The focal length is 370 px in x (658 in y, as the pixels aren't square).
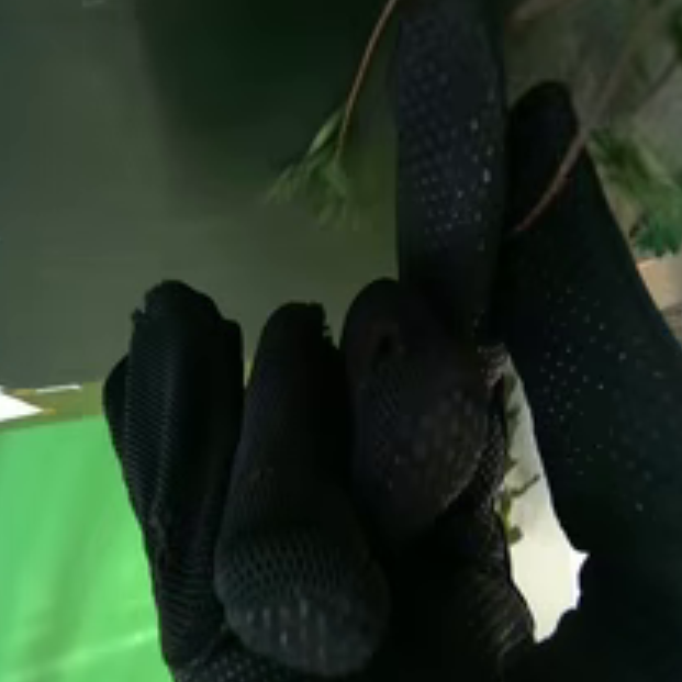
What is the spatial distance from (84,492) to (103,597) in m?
0.177

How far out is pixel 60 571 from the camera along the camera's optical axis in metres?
1.036

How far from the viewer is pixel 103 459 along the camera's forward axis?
109.9cm

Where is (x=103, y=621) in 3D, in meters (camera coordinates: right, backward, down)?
(-0.662, -1.049, 0.440)

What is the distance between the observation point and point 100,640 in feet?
3.418

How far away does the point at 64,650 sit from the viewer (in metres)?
1.014

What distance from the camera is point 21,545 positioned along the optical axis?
3.337 ft

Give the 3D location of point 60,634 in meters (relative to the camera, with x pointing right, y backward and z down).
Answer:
(-0.754, -1.016, 0.444)

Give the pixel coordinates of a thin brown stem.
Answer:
(558, 182)

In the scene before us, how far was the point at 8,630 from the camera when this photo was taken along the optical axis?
0.985 m

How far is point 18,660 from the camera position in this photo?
98.3 cm

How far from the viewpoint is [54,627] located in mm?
1014
